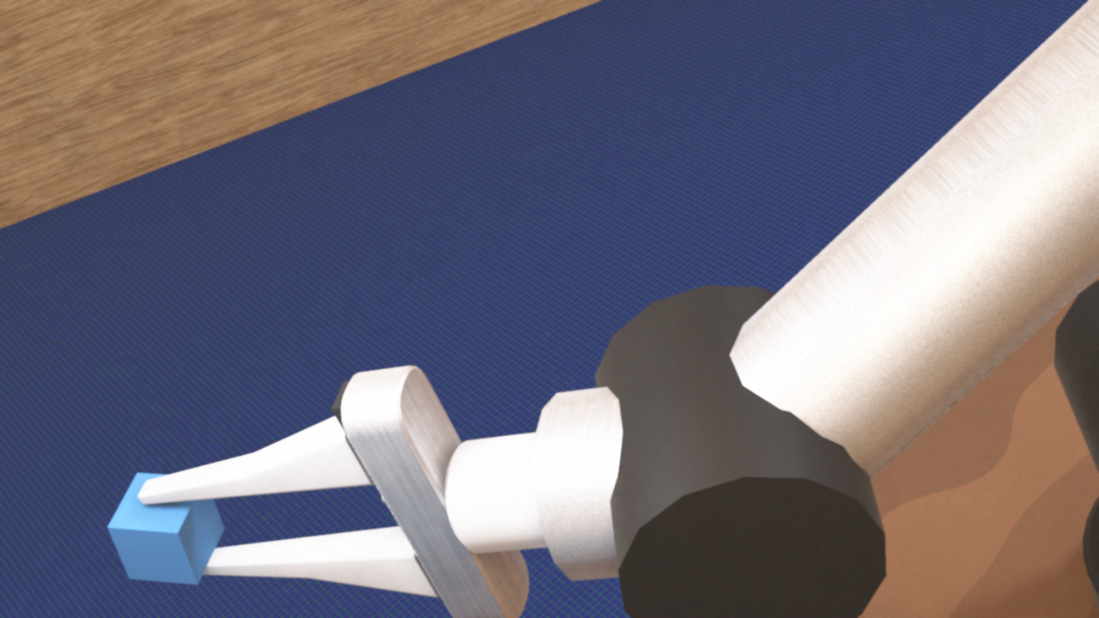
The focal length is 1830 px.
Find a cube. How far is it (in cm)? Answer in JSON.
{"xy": [165, 536], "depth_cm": 81.2}
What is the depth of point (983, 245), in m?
0.664
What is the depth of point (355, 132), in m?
2.919
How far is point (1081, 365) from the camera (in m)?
0.836
